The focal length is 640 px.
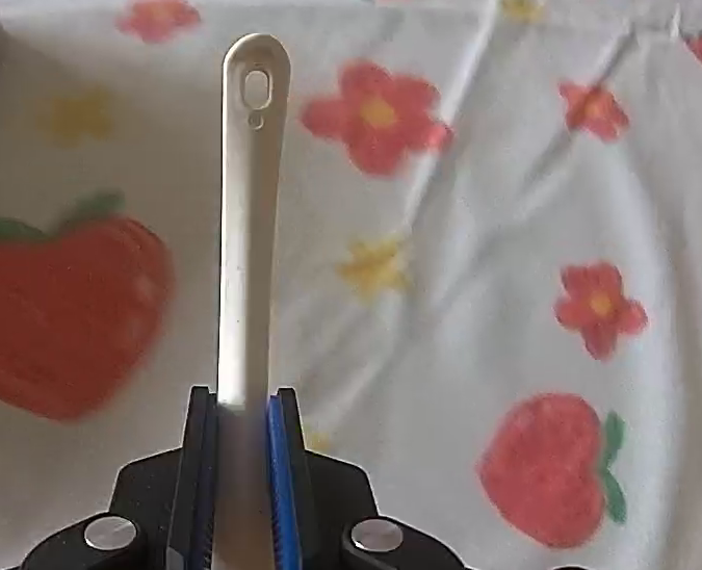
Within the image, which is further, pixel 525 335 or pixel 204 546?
pixel 525 335

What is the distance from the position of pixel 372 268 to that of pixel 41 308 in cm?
11.0

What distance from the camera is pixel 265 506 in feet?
0.356

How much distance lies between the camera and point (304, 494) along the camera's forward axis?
90mm

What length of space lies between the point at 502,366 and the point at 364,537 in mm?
131

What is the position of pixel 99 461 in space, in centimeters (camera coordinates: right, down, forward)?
(-7.2, 5.3, 17.4)

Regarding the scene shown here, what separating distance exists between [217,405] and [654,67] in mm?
273

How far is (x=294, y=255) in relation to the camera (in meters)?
0.212

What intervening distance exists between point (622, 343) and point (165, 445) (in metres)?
0.155

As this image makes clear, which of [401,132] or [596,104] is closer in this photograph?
[401,132]

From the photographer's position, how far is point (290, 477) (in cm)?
9.4

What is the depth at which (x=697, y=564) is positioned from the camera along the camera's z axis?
17.9 centimetres

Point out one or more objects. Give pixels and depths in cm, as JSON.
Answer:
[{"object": "white spoon", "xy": [251, 216], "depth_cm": 14.0}]

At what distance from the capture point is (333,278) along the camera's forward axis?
0.210m

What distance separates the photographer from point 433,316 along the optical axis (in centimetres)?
20.8

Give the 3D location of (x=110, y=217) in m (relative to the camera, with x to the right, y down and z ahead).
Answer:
(-0.083, -0.023, 0.210)

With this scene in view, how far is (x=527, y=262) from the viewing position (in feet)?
0.728

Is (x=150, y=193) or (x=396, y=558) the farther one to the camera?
(x=150, y=193)
